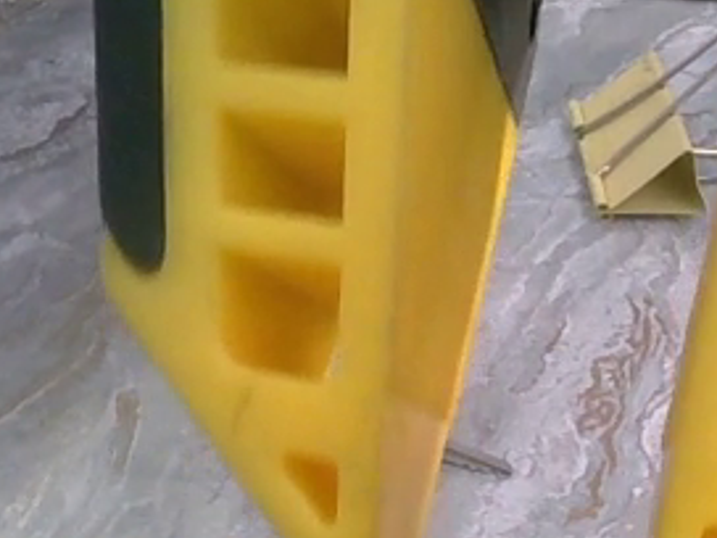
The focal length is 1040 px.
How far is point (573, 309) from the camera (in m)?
0.287
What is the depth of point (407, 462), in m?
0.092
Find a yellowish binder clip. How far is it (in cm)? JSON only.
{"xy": [639, 151], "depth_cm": 30.4}
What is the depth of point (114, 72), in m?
0.080
